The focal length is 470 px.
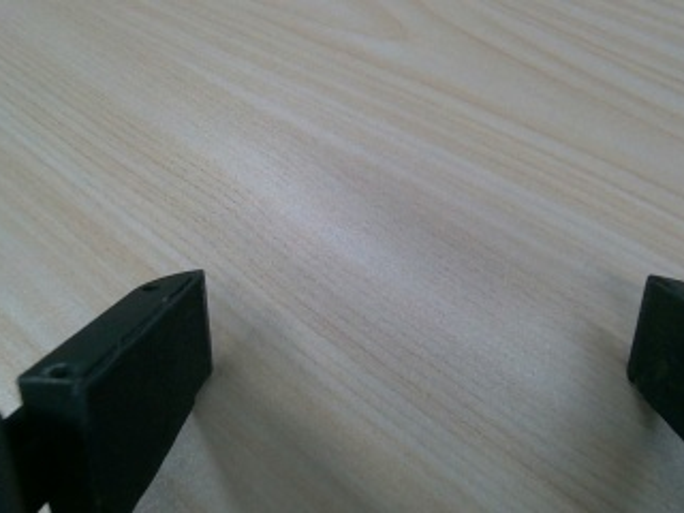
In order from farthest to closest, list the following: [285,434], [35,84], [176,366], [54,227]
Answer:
[35,84], [54,227], [285,434], [176,366]

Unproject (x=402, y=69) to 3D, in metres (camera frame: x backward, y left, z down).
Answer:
(-0.141, -0.019, -0.057)

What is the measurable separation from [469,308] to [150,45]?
128 millimetres

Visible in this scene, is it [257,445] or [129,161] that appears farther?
[129,161]

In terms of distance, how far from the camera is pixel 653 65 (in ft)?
0.449

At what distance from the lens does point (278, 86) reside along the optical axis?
0.140 meters

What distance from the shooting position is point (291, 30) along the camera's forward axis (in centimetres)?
15.2

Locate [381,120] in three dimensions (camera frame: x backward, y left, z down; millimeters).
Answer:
(-132, -11, -39)

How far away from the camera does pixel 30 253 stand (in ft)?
0.384

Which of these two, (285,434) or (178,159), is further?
(178,159)

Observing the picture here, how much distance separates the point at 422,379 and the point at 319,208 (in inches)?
1.94

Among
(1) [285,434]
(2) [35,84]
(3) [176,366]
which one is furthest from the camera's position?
(2) [35,84]

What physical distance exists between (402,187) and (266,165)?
0.037 metres

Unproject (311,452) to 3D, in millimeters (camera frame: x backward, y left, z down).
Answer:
(-92, 6, 38)

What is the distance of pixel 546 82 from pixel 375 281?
8.4 centimetres

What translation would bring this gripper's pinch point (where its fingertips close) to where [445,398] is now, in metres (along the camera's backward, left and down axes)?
(0.017, -0.005, 0.023)

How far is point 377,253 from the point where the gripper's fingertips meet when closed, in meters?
0.011

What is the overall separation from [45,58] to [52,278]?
81 millimetres

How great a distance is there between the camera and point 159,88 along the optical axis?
142 mm

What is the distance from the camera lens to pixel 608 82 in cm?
13.4

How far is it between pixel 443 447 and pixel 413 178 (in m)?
0.066

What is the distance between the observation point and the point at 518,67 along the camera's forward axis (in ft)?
0.456

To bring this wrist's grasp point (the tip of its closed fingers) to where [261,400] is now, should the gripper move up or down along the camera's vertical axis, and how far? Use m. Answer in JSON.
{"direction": "down", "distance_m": 0.023}

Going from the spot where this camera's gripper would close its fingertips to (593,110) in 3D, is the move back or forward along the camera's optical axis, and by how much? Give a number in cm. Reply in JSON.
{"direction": "forward", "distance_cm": 1.8}

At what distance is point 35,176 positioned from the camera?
0.128m

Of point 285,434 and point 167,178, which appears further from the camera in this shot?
point 167,178

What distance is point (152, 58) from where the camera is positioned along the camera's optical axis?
0.487ft
